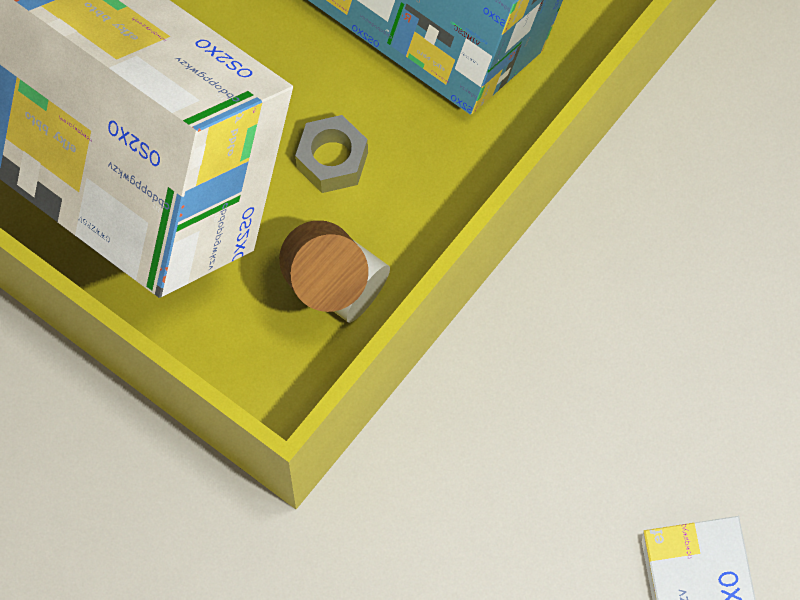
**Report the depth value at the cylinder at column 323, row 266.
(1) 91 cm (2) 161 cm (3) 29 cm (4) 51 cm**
(2) 161 cm

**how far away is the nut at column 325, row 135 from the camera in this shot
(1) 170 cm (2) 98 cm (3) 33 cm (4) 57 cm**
(1) 170 cm

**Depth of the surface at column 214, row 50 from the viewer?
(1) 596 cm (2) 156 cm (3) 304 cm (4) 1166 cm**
(2) 156 cm

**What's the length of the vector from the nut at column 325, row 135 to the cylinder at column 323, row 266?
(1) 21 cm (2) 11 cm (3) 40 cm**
(2) 11 cm

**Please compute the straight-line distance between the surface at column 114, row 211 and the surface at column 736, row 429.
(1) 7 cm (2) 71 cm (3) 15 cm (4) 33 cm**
(4) 33 cm

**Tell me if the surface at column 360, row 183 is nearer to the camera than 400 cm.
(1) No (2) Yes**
(2) Yes

